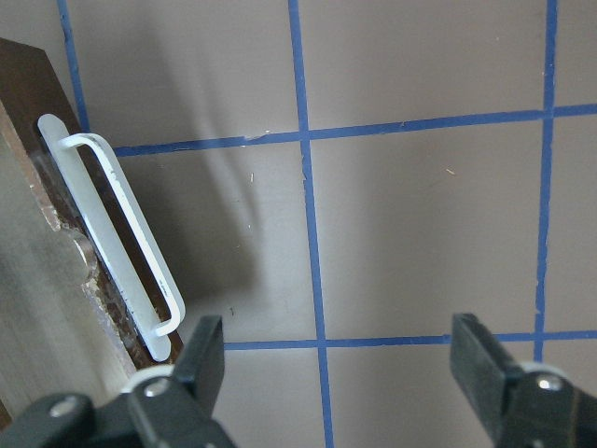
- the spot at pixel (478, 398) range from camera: 12 cm
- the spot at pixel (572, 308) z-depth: 46 cm
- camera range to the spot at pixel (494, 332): 48 cm
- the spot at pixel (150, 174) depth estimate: 47 cm
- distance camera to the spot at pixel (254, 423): 54 cm
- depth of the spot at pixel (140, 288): 34 cm
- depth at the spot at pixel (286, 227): 47 cm
